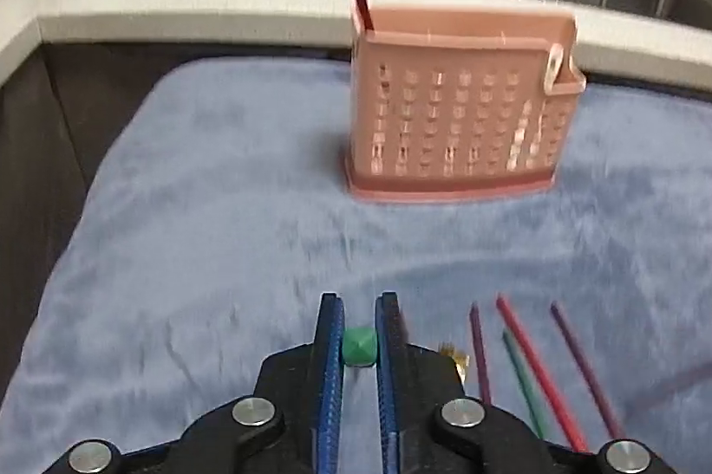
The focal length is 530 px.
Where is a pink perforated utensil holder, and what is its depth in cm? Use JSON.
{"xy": [466, 101], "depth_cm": 38.4}
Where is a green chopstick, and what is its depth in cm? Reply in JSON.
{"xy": [513, 351], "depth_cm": 32.7}
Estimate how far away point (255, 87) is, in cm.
55.8
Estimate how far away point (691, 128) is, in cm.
54.9
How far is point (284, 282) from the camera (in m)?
0.36
